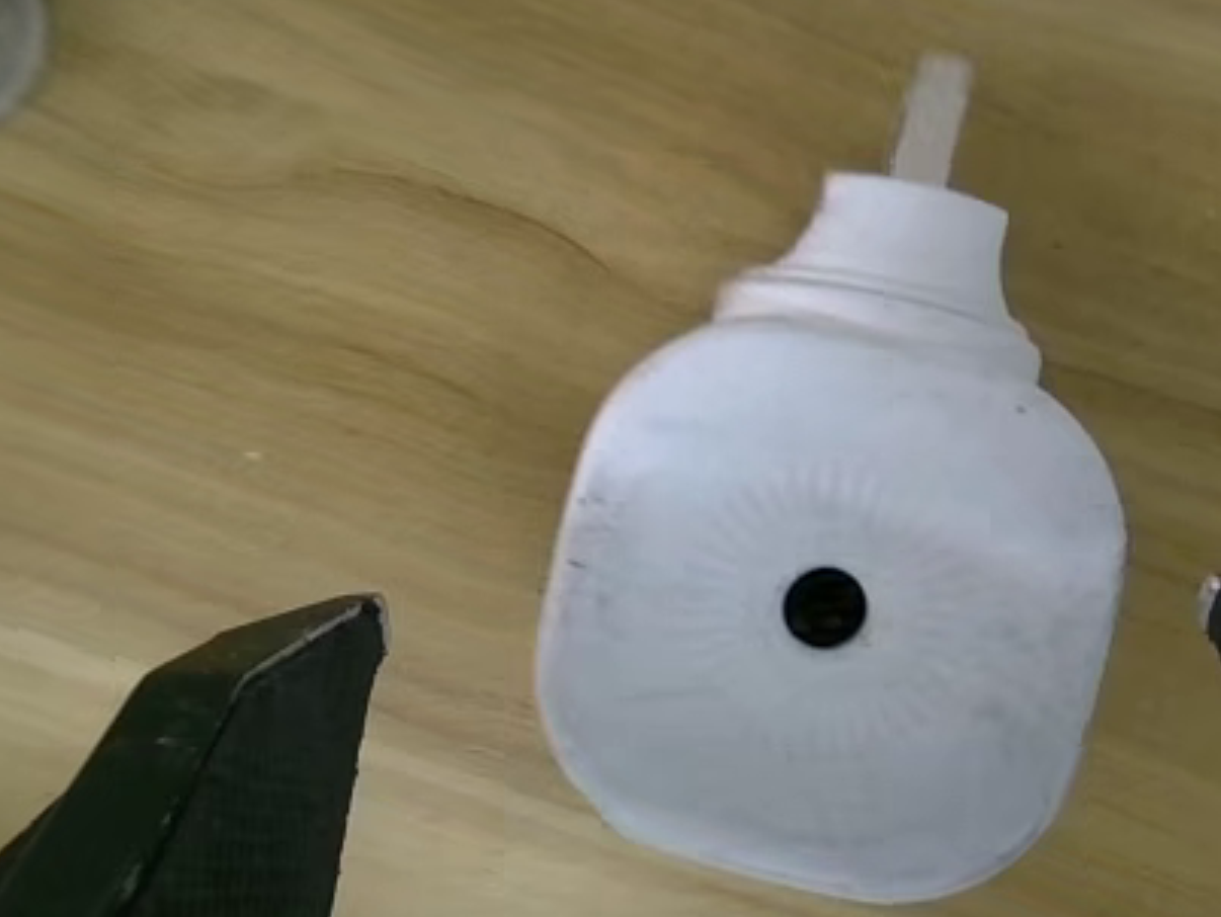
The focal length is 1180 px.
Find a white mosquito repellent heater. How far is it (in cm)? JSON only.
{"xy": [839, 614], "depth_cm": 10.4}
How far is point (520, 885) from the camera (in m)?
0.158
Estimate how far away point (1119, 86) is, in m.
0.147
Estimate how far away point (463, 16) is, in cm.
14.9
